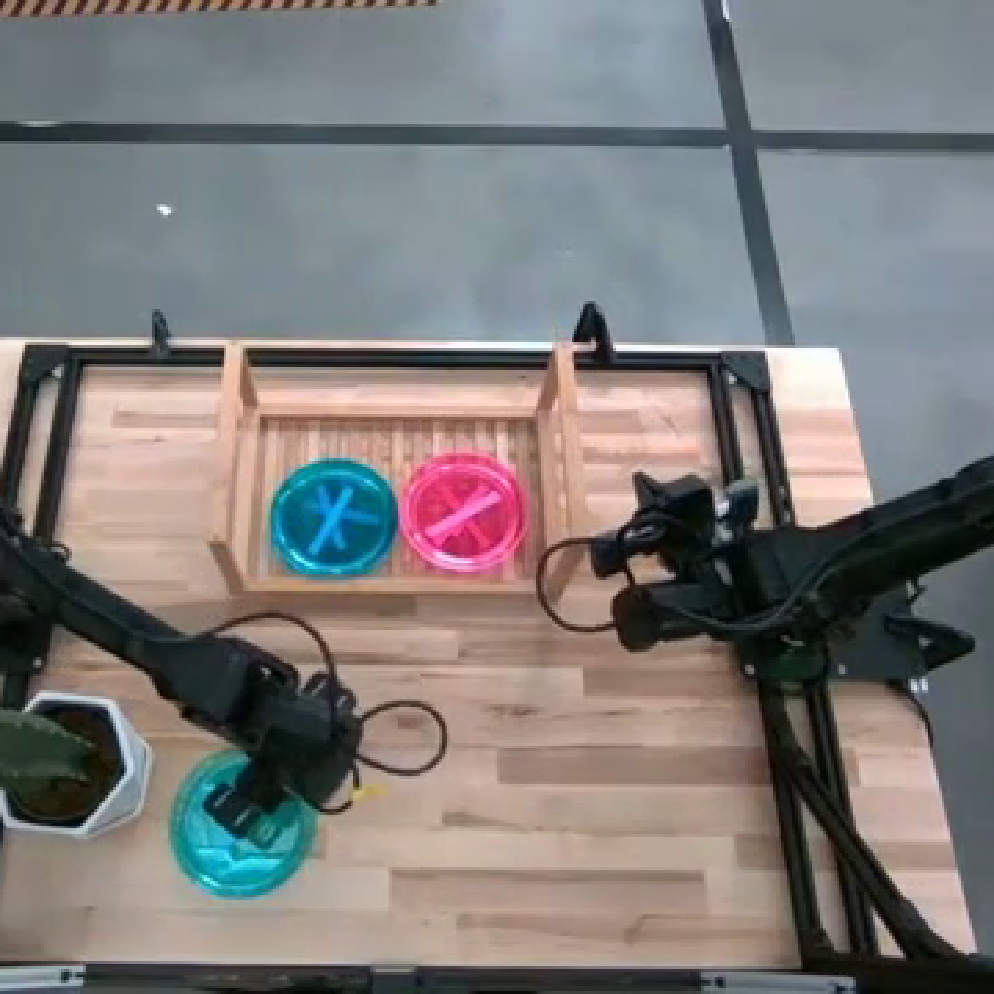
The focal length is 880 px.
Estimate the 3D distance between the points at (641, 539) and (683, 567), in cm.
6.3
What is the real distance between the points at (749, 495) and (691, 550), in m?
0.092
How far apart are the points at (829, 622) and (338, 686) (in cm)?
50.2
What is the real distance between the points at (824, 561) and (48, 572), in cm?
63.3
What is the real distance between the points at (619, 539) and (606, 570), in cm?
3.8
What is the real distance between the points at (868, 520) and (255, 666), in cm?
53.2
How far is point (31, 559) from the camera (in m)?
0.661
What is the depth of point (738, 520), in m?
0.908
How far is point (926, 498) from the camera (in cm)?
71.8
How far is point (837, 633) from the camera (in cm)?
90.1
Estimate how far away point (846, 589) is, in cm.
87.7
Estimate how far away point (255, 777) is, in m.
0.873
